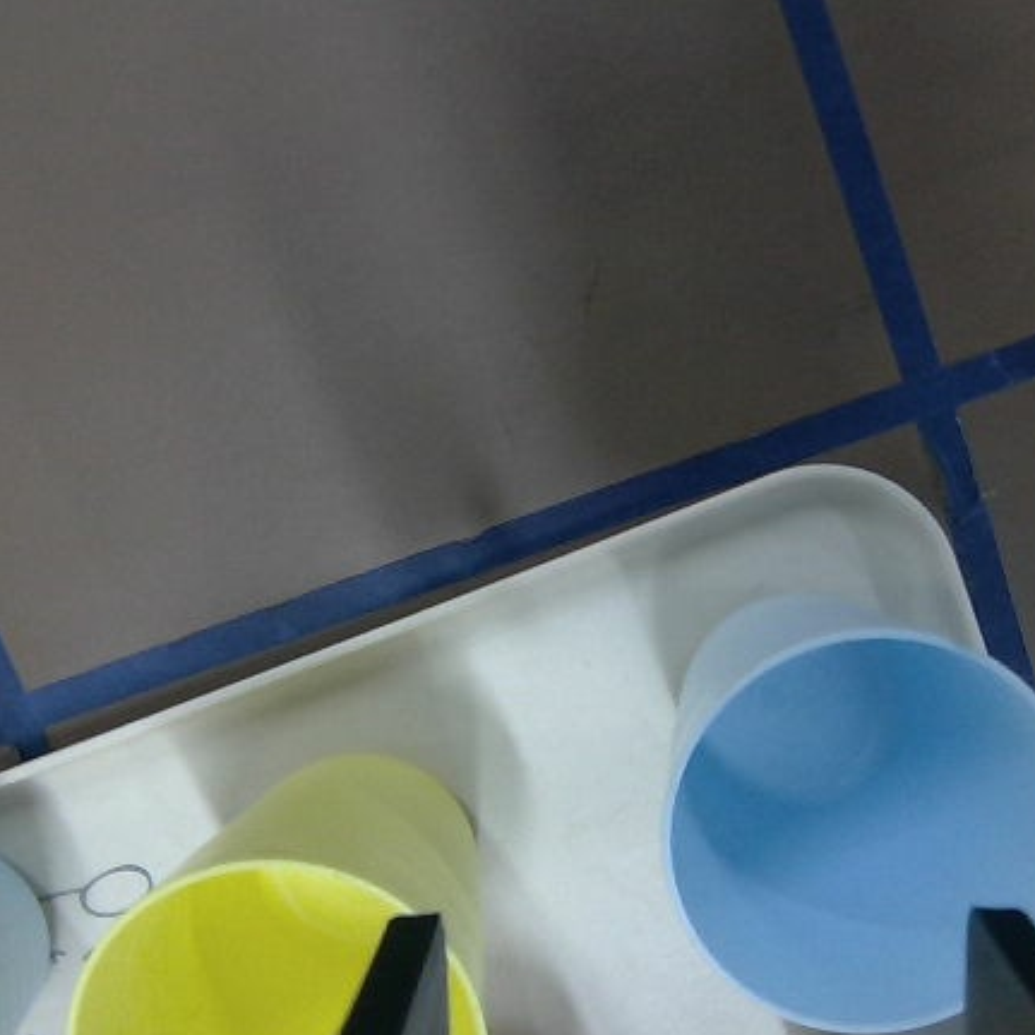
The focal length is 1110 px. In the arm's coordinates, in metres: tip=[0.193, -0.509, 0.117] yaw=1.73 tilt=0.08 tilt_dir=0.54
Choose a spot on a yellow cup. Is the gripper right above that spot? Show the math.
Yellow cup: pixel (286, 1002)
Where the gripper would land: (653, 709)
Offset right in the picture ≈ -0.084 m
Offset up in the picture ≈ -0.054 m
Picture right, in the arm's axes = (cos(yaw), sin(yaw)) = (cos(1.73), sin(1.73)) = (-0.159, 0.987)
Picture up, in the arm's axes = (-sin(yaw), cos(yaw)) = (-0.987, -0.159)
Move = offset right · picture right + offset up · picture up = -0.084 · (-0.159, 0.987) + (-0.054) · (-0.987, -0.159) = (0.067, -0.074) m
Target = tip + move = (0.193, -0.509) + (0.067, -0.074) = (0.260, -0.583) m
Length of the move = √(0.067² + (-0.074)²) = 0.100 m
Lined up (within 0.02 m)? 0.100 ≥ 0.02, so no
